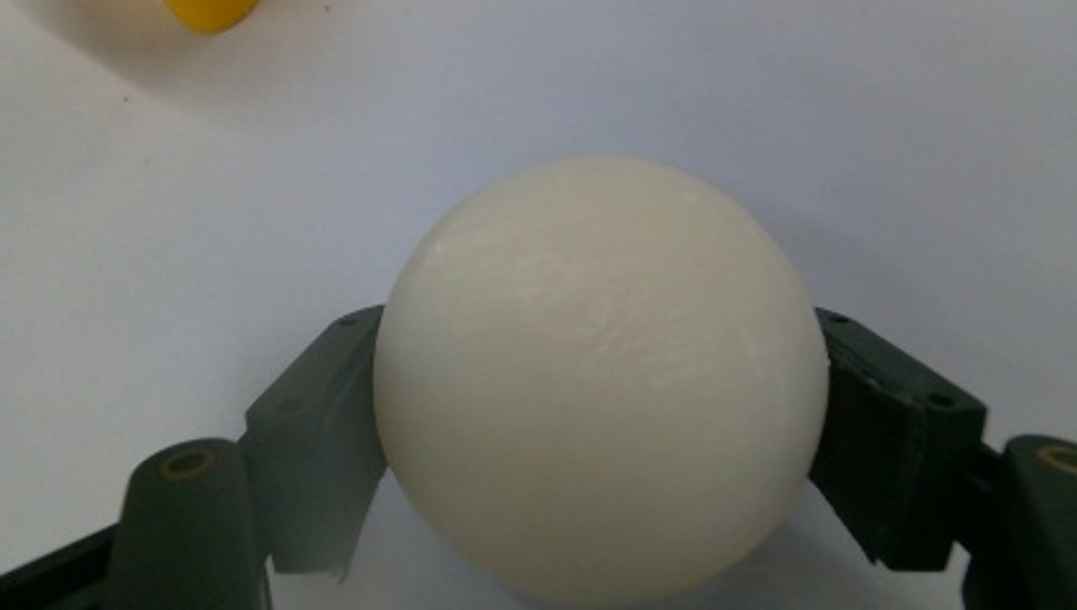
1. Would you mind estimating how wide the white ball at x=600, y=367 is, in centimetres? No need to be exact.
I'd estimate 6 centimetres.
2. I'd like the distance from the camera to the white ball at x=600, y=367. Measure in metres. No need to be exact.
The depth is 0.07 metres.
